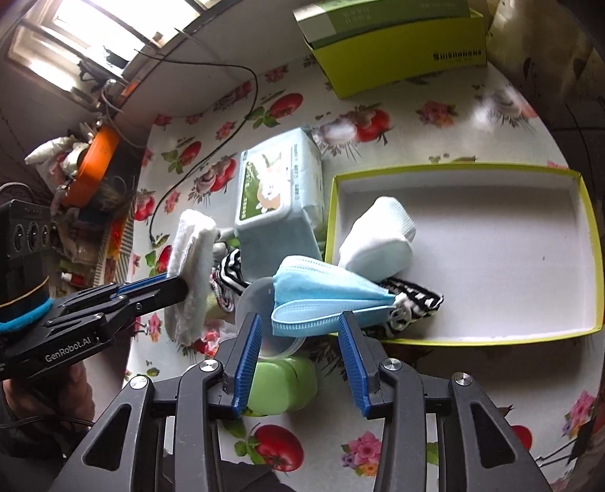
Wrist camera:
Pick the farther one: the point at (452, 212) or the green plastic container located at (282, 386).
The point at (452, 212)
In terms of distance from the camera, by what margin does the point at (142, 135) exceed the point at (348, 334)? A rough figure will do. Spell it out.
Four hundred thirty-seven millimetres
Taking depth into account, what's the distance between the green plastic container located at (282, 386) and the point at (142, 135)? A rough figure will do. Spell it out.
Seven hundred twenty-three millimetres
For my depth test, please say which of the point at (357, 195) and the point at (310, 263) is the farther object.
The point at (357, 195)
